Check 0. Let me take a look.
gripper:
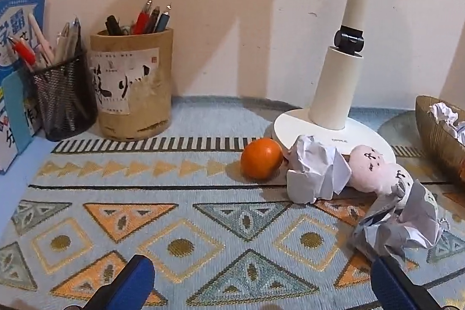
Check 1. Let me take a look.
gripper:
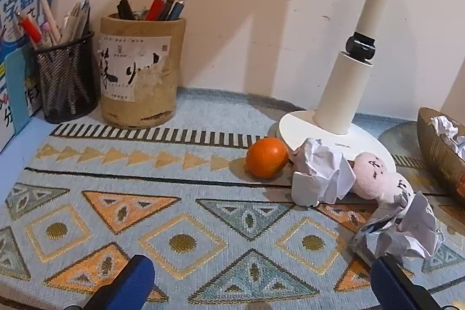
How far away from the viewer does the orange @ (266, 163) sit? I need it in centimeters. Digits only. 22.2
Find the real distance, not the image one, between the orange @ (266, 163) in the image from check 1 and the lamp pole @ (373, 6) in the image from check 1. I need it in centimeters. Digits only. 21.6
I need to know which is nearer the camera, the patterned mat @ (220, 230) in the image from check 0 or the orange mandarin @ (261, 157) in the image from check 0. patterned mat
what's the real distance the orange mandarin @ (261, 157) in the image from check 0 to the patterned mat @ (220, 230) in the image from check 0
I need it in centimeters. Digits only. 7.1
